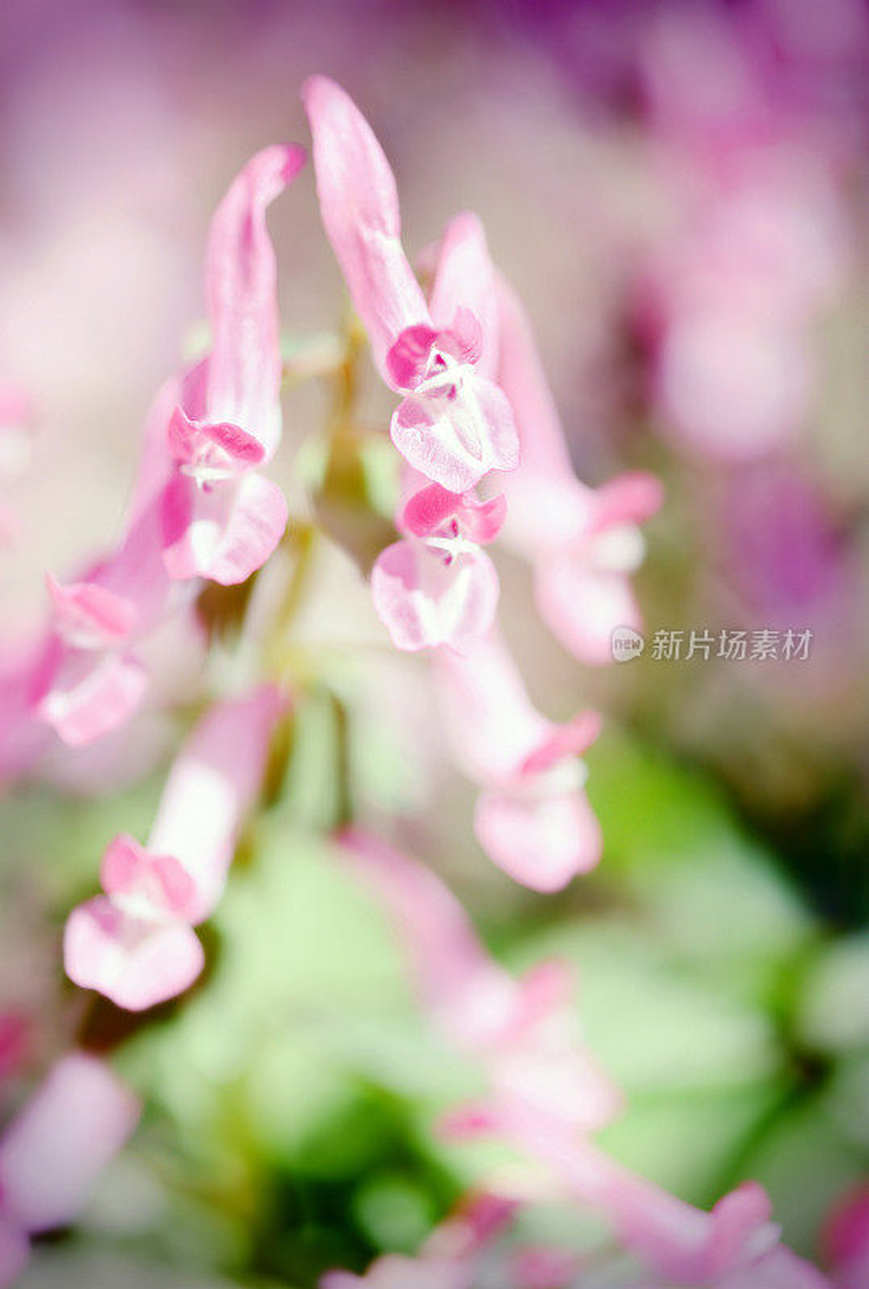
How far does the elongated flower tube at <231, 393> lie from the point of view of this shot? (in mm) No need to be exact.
88 mm
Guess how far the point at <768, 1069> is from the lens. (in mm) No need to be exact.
108 mm
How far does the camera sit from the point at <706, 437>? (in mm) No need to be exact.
102 mm
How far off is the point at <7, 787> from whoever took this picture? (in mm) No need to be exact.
98 mm
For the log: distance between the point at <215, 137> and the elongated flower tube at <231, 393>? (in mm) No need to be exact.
14 mm
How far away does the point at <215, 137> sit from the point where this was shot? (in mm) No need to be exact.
93 mm
